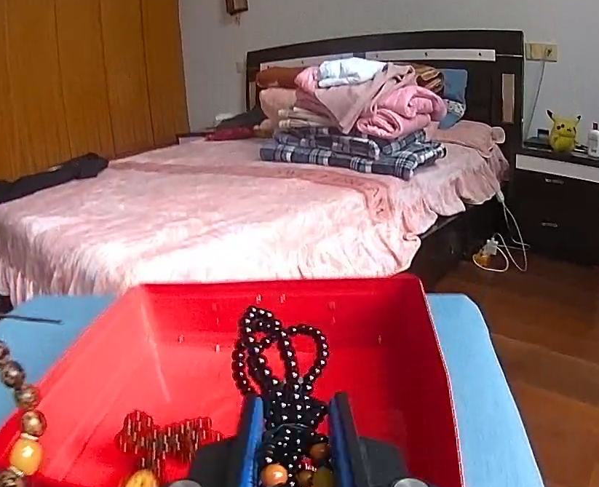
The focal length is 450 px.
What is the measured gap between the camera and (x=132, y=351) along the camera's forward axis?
13.96 inches

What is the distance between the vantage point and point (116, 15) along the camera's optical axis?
3.031m

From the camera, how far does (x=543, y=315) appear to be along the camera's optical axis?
52.52 inches

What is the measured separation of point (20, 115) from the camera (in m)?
2.636

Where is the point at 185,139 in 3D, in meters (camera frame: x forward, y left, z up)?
(3.231, 0.843, 0.791)

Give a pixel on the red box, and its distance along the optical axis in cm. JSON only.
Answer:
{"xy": [434, 349], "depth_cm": 25.3}

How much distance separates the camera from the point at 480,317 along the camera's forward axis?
16.41 inches

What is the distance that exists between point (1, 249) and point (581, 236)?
2273mm

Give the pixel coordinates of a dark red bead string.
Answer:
(164, 440)

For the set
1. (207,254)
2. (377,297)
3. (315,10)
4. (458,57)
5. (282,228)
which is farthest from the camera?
(315,10)

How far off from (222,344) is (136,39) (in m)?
3.576

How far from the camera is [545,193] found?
1.698 m

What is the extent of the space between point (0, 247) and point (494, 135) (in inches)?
86.11

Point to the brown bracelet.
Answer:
(4, 364)

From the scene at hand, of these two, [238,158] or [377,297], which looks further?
[238,158]

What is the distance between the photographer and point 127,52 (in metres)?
3.195

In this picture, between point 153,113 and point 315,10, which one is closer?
point 315,10

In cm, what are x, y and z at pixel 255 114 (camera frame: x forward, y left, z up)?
(268.0, 26.5, 79.7)

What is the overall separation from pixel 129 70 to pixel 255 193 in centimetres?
275.3

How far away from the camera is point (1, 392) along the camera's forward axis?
1.085ft
